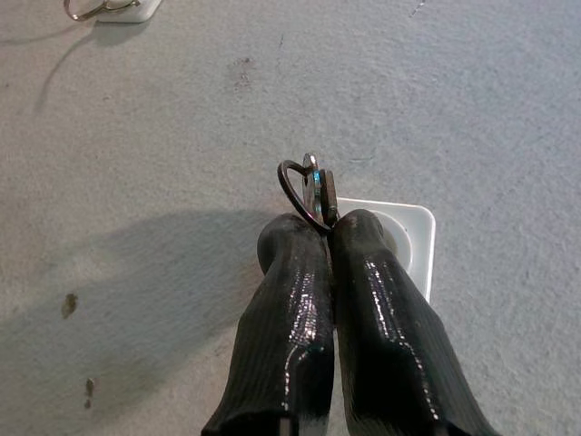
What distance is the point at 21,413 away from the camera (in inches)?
5.27

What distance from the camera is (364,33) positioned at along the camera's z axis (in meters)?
0.18

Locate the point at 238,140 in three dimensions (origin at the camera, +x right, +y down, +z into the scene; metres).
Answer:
(-0.024, -0.032, 0.165)

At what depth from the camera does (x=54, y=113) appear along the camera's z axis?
0.20 m

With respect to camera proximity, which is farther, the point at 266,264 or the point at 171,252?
the point at 171,252

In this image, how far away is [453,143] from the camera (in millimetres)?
141

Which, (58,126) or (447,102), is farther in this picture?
(58,126)

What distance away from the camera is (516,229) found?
0.12 meters

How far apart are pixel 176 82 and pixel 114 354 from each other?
0.13 meters

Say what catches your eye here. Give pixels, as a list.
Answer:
- key ring (304, 193)

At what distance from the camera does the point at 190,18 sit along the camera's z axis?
0.21m

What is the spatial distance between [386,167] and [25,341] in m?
0.16

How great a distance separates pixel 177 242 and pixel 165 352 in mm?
43

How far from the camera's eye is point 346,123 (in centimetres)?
15.6

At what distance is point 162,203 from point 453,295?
0.394 feet

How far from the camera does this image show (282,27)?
0.626 ft

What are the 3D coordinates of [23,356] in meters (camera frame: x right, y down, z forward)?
(-0.105, 0.057, 0.144)

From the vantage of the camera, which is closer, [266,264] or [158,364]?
[266,264]
